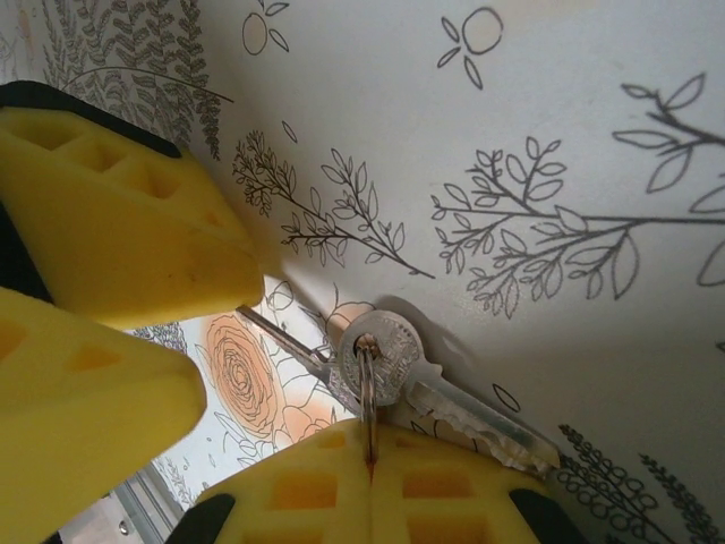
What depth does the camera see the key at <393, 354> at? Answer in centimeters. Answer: About 8.1 cm
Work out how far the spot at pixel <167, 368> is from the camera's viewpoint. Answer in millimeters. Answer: About 65 mm
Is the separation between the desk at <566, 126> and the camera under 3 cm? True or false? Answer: False
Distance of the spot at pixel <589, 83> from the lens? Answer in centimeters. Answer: About 5.0 cm
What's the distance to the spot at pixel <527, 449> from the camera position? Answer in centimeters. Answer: About 6.8 cm
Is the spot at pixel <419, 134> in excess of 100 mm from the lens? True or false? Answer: False
